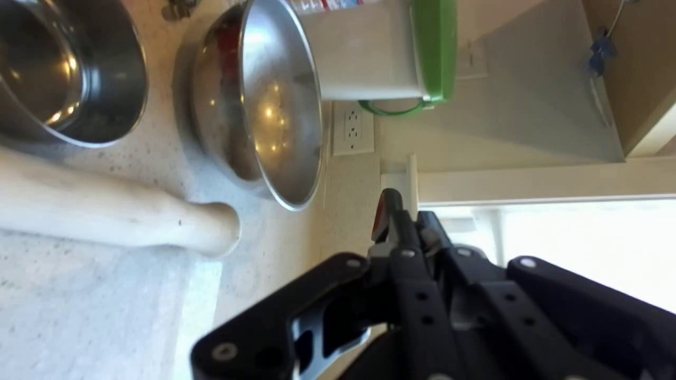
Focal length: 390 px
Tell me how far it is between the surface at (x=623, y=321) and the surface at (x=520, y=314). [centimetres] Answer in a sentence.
The segment joining the surface at (x=623, y=321) and the surface at (x=520, y=314) has a length of 2.9 cm.
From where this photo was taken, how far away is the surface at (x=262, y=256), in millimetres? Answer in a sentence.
Seen from the camera, the surface at (x=262, y=256) lies at a depth of 447 mm.
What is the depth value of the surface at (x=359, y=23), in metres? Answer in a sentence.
The distance from the camera to the surface at (x=359, y=23) is 0.462 m.
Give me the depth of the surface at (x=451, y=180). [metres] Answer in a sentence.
Relative to the camera, the surface at (x=451, y=180) sits at a depth of 0.664 m.
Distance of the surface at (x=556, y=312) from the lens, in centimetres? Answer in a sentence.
The depth of the surface at (x=556, y=312) is 10.9 cm.
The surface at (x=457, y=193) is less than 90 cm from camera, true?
yes
